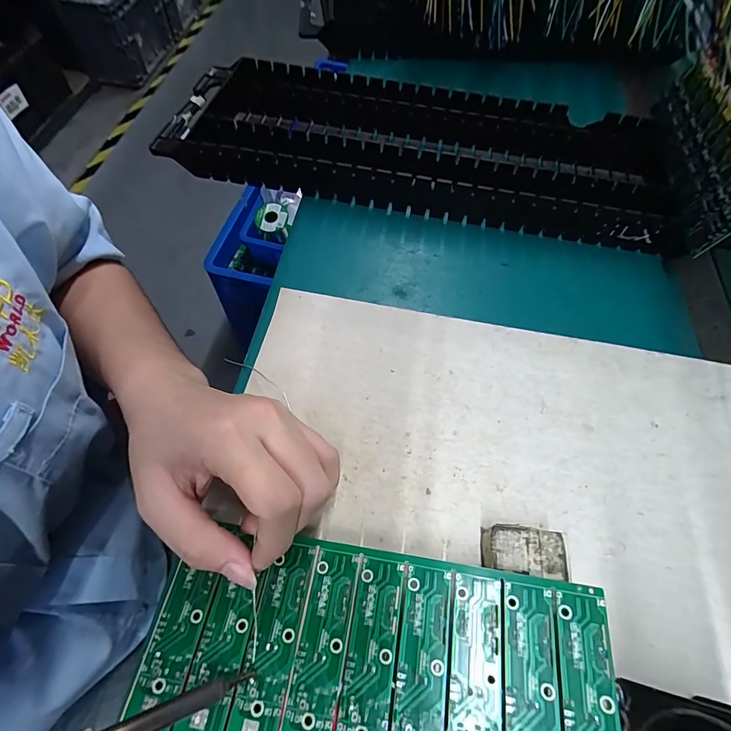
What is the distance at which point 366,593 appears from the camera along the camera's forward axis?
0.184 m

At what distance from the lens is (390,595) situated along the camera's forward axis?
182mm

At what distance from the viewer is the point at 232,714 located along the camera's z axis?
16.4 cm

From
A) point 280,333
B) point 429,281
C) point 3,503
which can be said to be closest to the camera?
point 3,503

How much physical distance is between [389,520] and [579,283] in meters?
0.227

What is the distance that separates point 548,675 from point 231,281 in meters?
0.746

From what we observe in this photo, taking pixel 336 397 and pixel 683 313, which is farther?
pixel 683 313

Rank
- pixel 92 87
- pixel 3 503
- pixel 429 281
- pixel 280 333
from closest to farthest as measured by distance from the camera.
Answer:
pixel 3 503, pixel 280 333, pixel 429 281, pixel 92 87

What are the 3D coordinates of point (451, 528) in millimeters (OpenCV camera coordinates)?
(46, 87, 215)

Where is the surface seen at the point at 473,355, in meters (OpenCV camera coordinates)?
(0.072, -0.006, 0.266)

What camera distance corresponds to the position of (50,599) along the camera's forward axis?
264mm

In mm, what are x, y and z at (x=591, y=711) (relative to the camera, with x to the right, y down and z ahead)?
(87, 133, 154)

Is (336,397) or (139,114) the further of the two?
(139,114)

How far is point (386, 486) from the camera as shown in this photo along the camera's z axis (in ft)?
0.734

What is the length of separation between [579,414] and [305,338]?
0.592ft

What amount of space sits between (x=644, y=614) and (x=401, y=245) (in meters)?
0.269

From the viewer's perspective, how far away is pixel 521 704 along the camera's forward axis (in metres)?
0.157

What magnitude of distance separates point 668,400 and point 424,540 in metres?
0.180

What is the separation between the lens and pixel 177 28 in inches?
59.92

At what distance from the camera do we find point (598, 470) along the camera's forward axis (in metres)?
0.233

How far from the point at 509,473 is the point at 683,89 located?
361 millimetres

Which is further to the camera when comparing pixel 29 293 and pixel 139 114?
pixel 139 114

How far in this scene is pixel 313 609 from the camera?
0.182m
